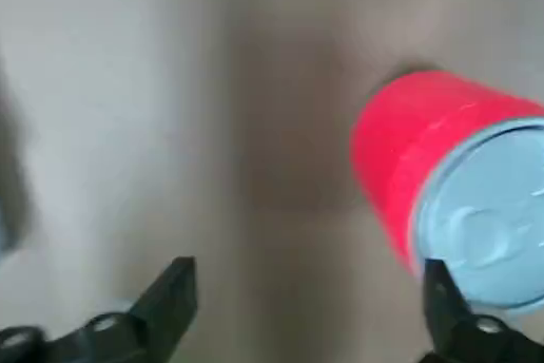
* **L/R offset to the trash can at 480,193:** right 4.5 in
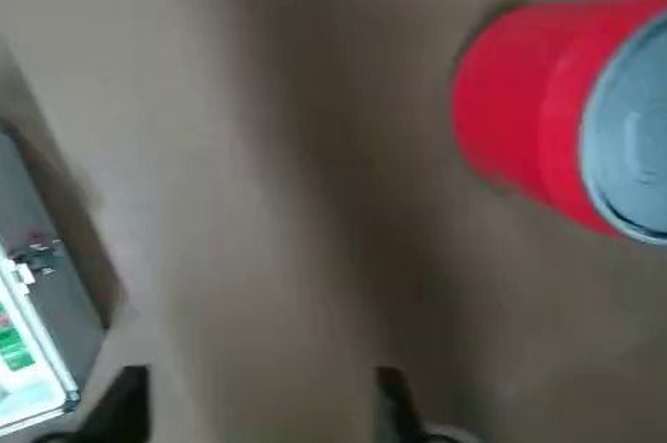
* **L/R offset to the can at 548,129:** right 7.1 in
